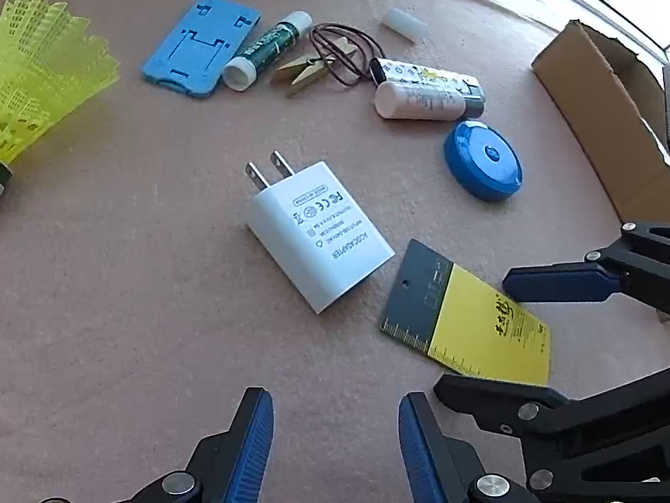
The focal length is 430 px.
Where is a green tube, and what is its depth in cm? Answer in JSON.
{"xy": [267, 50], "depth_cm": 19.0}
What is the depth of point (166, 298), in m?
0.146
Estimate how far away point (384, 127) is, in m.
0.218
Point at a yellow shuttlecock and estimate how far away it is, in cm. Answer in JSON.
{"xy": [24, 89], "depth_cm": 11.6}
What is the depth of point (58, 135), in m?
0.148
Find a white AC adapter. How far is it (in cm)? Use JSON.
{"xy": [317, 233], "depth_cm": 15.1}
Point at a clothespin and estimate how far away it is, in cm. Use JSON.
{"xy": [310, 71], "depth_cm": 19.8}
